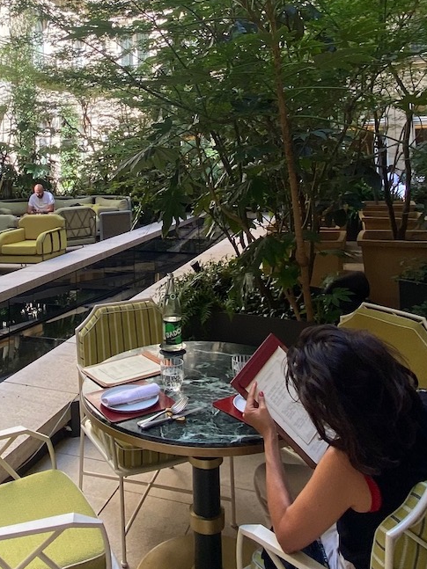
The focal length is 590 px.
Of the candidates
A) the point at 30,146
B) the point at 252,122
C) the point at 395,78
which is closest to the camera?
the point at 252,122

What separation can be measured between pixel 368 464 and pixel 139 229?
8980mm

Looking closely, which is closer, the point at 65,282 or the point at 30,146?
the point at 65,282

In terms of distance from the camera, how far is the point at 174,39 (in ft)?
9.69

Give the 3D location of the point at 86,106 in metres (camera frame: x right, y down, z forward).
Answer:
(-2.48, -3.48, 10.84)

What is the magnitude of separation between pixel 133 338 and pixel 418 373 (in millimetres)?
1375

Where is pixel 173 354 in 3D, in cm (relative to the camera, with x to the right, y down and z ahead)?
(-20, 29, 282)

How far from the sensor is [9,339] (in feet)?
17.8

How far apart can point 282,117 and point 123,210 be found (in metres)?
8.48

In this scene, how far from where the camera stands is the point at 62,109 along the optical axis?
12652 millimetres

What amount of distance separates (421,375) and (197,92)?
1.68 m

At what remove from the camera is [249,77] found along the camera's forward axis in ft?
9.42

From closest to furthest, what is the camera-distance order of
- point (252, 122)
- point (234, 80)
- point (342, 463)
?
point (342, 463) < point (234, 80) < point (252, 122)

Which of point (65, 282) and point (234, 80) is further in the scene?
point (65, 282)

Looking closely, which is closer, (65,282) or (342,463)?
(342,463)

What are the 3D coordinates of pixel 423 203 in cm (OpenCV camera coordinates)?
(216, -92, 642)

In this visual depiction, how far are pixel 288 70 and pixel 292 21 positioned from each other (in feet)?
0.88

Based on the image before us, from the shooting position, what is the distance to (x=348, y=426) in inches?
63.4

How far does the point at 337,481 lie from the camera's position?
5.54 ft

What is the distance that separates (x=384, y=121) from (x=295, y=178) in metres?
3.21

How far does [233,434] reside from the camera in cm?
217

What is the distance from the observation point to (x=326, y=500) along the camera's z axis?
170 centimetres

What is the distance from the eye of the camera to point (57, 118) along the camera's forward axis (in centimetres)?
1325
